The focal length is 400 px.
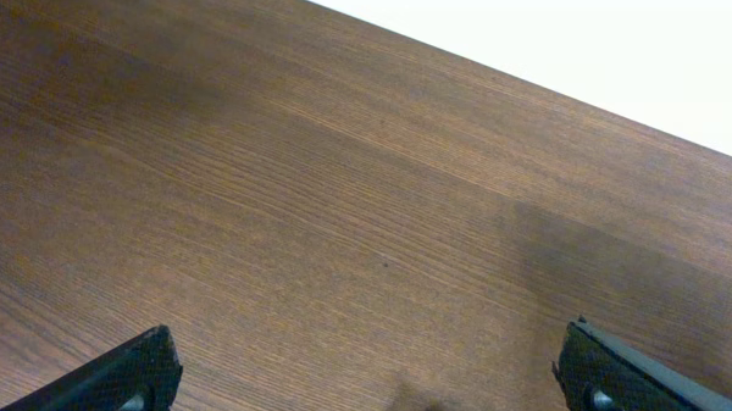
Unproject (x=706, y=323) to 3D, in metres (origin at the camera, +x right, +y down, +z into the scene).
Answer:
(0.313, 0.109, 0.354)

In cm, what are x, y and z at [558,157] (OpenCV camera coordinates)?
(20.0, -4.9, 40.7)

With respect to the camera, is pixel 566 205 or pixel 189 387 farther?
pixel 566 205

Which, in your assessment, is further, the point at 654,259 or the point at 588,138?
the point at 588,138

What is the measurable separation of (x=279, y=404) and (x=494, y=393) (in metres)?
0.170

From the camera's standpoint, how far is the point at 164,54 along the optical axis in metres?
0.411

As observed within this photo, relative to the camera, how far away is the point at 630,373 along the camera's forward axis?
0.229ft

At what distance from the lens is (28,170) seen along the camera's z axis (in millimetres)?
350

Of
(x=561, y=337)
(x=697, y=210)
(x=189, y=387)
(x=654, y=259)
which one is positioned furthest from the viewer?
(x=697, y=210)

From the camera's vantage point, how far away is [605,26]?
0.359 m

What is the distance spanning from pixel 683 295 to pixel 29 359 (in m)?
0.553

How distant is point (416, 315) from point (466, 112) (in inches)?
8.57

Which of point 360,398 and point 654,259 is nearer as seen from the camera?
point 360,398

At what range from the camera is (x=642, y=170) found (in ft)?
1.351

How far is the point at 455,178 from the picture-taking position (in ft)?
1.269

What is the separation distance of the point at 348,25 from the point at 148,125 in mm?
238

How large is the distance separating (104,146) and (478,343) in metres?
0.377

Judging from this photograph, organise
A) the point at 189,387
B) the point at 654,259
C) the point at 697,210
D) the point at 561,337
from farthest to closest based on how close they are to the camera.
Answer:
1. the point at 697,210
2. the point at 654,259
3. the point at 561,337
4. the point at 189,387

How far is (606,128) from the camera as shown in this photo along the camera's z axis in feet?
1.403

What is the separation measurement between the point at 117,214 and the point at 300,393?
0.713 feet

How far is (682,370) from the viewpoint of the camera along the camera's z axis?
1.104 feet

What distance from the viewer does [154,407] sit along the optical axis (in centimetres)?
8.6

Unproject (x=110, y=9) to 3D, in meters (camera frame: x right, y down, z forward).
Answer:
(-0.276, -0.212, 0.428)
